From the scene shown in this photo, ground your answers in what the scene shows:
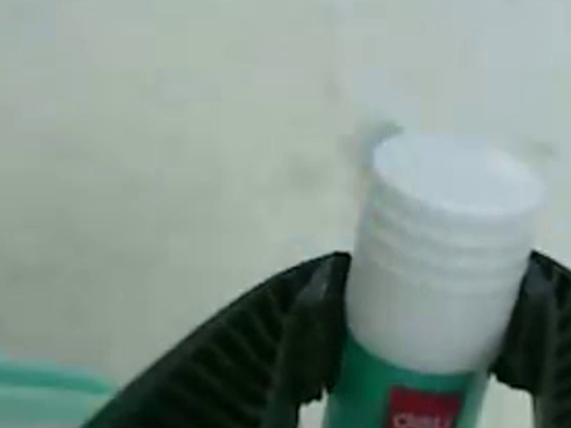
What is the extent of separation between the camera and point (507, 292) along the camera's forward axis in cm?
12.6

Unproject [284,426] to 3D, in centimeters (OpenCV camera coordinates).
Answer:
(0.0, 2.4, 10.9)

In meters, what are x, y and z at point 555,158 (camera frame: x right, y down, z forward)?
(0.090, -0.018, 0.303)

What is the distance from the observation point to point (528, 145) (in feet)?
1.004

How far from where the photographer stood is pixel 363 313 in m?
0.128

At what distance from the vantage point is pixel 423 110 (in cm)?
31.7

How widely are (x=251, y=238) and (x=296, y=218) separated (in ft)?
0.055

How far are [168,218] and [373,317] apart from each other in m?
0.213

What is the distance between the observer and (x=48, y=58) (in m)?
0.354

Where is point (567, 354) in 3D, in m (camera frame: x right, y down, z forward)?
(0.034, 0.017, 0.112)

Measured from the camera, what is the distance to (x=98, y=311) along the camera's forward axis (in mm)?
333

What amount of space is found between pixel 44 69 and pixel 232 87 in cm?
7.0

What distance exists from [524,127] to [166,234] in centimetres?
12.8

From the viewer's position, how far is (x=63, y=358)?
33.2 cm

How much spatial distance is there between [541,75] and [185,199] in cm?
13.0

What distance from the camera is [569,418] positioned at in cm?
10.1

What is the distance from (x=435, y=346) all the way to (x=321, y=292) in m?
0.017

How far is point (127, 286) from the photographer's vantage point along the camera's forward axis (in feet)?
1.089
